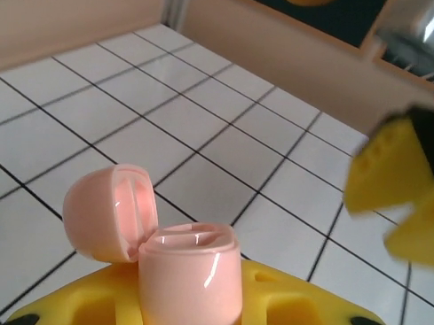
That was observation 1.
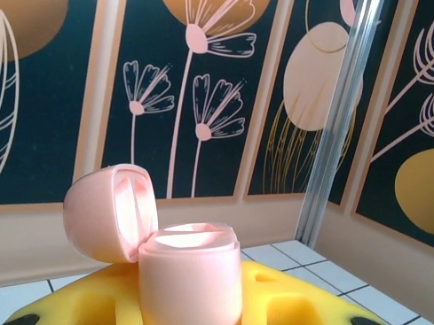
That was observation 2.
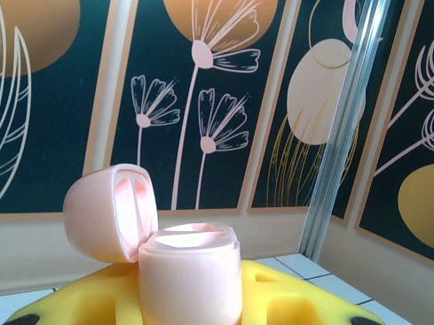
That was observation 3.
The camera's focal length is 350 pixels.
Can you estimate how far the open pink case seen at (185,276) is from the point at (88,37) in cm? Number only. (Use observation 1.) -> 67.0
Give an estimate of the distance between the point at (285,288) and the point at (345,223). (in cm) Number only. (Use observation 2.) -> 87.2
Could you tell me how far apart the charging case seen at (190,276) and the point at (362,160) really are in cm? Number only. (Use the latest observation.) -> 89.0
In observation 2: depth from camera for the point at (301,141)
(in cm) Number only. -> 85.9
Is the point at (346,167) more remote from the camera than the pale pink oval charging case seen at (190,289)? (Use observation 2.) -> Yes
